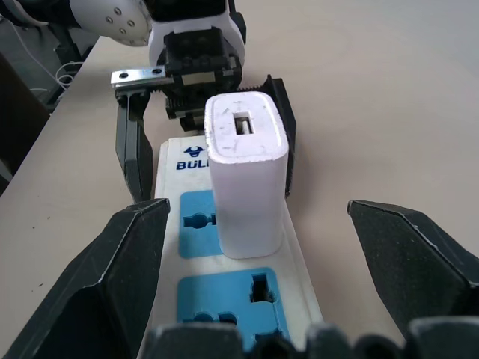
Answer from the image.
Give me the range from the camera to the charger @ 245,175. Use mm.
90
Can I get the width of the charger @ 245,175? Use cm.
2.3
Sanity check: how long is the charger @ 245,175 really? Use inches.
2.5
